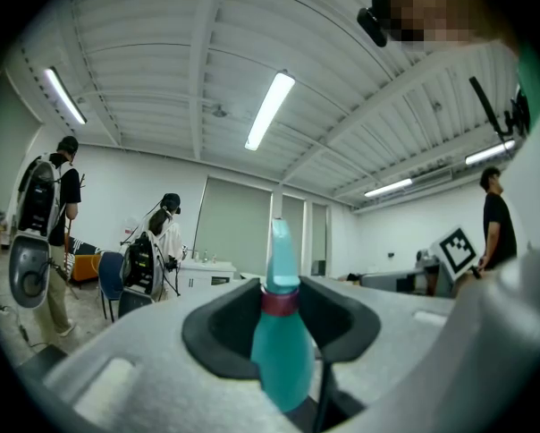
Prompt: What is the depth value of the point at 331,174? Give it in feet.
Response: Roughly 9.8 feet

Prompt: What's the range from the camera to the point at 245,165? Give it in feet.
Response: Roughly 9.4 feet

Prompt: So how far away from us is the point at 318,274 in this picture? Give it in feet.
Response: Roughly 11.3 feet

